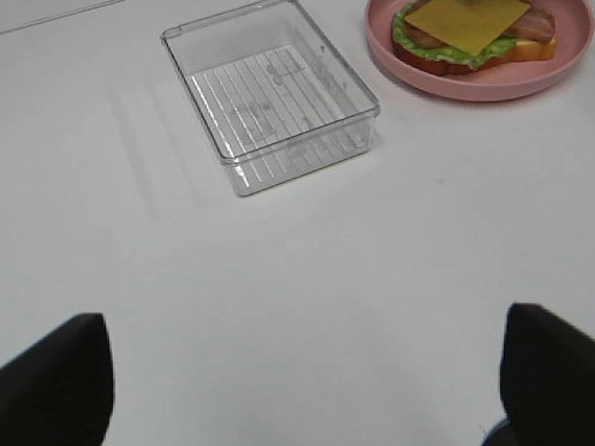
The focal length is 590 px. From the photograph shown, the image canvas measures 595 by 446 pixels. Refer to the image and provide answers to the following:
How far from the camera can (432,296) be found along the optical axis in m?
0.409

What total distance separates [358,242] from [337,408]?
0.125 m

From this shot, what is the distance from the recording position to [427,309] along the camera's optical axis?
15.88 inches

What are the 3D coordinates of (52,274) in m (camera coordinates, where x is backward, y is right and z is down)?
(-0.444, -0.180, 0.038)

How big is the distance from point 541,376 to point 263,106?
0.464 meters

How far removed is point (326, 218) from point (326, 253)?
3.3 centimetres

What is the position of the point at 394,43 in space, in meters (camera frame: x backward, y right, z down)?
(-0.550, 0.091, -0.168)

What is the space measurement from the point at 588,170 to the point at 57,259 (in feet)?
1.367

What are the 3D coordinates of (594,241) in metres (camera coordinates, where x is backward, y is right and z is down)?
(-0.427, 0.213, 0.013)

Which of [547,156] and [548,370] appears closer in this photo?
[548,370]

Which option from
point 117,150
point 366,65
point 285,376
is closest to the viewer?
point 285,376

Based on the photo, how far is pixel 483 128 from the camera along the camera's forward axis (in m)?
0.505

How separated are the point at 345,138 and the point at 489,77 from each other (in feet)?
0.532

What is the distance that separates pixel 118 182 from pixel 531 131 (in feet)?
1.150

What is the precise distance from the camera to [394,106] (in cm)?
53.1

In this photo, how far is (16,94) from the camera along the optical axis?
0.580 m

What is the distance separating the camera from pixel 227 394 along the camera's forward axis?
37.7 cm

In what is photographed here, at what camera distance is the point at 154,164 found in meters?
0.507

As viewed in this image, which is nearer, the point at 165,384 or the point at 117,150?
the point at 165,384

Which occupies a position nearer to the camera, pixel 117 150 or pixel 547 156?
pixel 547 156

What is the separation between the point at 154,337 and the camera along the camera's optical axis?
1.331 feet

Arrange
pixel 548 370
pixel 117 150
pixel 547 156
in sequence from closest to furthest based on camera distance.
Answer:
pixel 548 370, pixel 547 156, pixel 117 150

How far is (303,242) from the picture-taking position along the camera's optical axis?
1.461 ft
